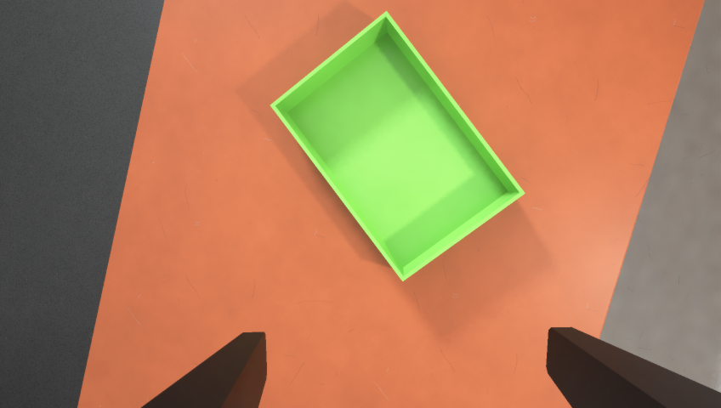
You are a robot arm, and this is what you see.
(1) what depth is the tray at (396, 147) at
Solution: 42.5 centimetres
(2) Move the jaws to point at the surface at (239, 149): how far each way?
Solution: 12.9 centimetres to the left; 5.0 centimetres up
(3) how far do the fingers have to go forward to get to the surface at (383, 251)
Solution: 26.5 centimetres
